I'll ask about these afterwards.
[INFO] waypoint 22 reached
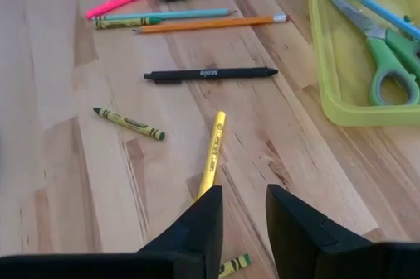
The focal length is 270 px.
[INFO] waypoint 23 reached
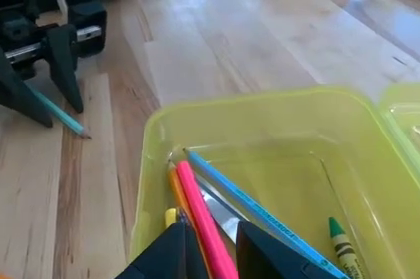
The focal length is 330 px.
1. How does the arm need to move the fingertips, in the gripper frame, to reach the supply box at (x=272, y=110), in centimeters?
right: 5.3cm, up: 2.4cm, forward: 12.6cm
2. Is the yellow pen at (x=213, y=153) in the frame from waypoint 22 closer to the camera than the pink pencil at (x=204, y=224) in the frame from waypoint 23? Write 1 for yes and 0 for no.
0
